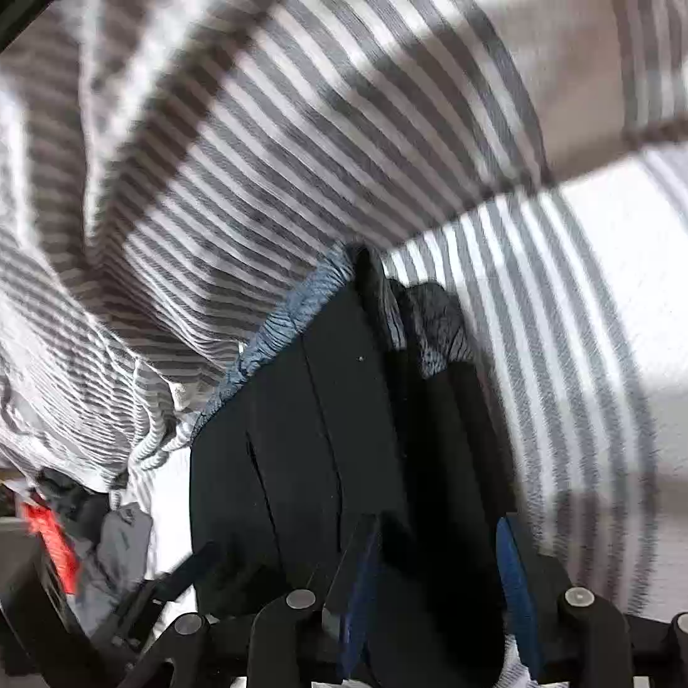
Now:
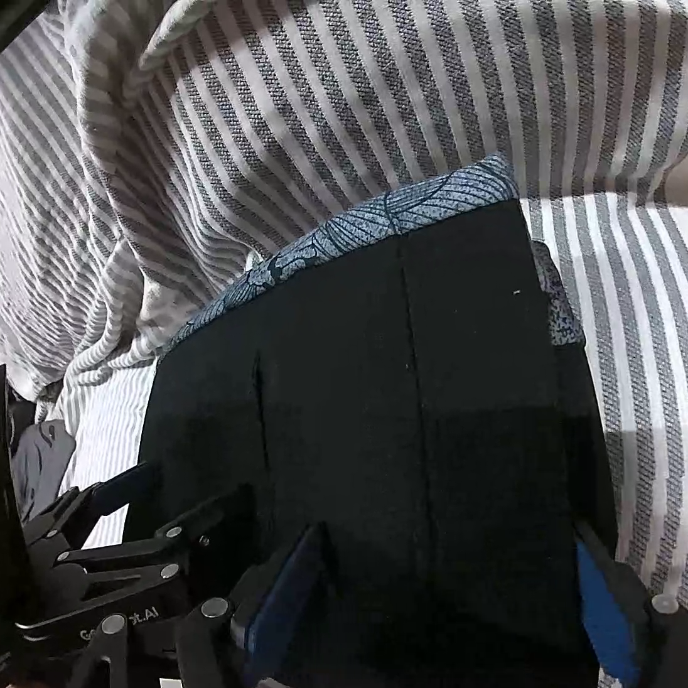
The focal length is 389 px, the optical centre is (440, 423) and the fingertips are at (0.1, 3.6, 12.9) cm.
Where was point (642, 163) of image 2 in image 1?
[504, 166]
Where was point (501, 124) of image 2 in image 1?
[364, 192]
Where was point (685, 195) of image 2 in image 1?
[573, 166]
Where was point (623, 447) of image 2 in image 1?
[536, 440]
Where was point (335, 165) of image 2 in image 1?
[266, 268]
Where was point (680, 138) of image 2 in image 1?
[520, 130]
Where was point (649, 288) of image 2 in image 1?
[545, 281]
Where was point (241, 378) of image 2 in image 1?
[243, 456]
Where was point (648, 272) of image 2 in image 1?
[543, 265]
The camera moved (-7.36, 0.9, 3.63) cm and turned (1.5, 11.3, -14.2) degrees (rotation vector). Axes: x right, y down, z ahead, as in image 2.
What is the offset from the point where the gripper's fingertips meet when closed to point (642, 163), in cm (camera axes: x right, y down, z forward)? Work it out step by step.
In image 1: (504, 166)
Lens distortion: too large to triangulate
Depth ≈ 15.5 cm
Right of the camera ≈ 11.0 cm
Down from the camera ≈ -14.2 cm
From the fingertips = (right, down, depth) - fingertips = (11.0, -14.2, 15.5) - (0.1, 3.6, 12.9) = (10.9, -17.8, 2.6) cm
Would the fingertips close on that exact spot? no
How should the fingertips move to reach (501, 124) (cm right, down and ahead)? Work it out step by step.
In image 1: (364, 192)
Lens distortion: too large to triangulate
Depth ≈ 14.5 cm
Right of the camera ≈ 3.0 cm
Down from the camera ≈ -14.5 cm
From the fingertips = (right, down, depth) - fingertips = (3.0, -14.5, 14.5) - (0.1, 3.6, 12.9) = (2.9, -18.1, 1.6) cm
Would the fingertips close on that exact spot? no
